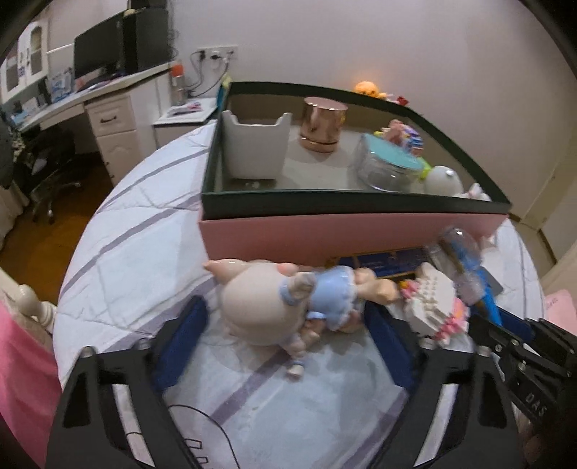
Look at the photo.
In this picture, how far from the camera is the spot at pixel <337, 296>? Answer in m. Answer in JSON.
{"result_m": 0.09}
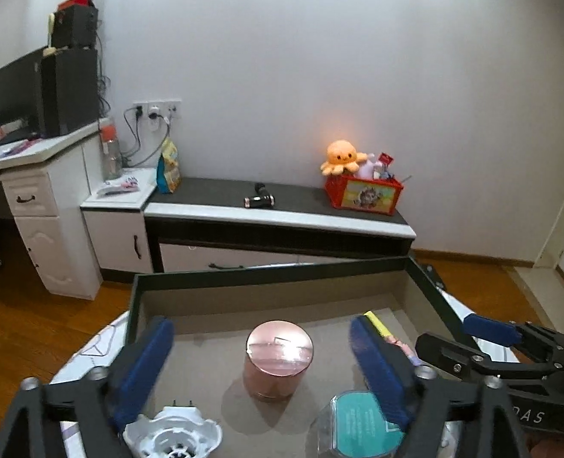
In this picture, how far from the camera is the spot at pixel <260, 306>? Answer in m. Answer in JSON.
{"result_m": 0.24}
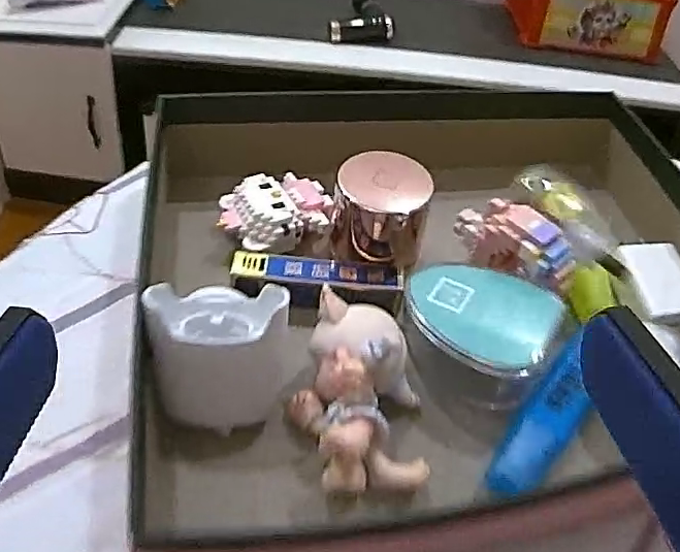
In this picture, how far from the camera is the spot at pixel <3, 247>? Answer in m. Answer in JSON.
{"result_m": 1.23}
